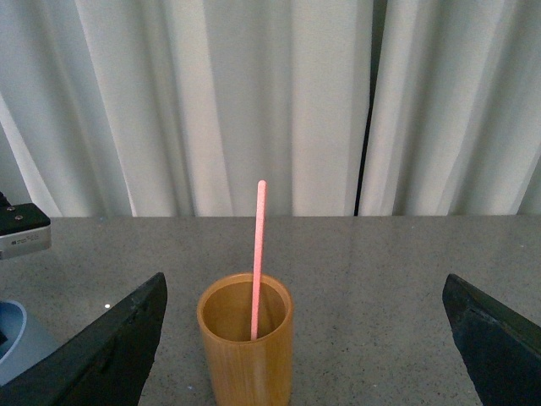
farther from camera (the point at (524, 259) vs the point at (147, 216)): the point at (147, 216)
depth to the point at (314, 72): 51.5 centimeters
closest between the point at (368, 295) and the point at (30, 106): the point at (368, 295)
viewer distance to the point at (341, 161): 59.3 centimeters
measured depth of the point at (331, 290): 48.2 centimeters
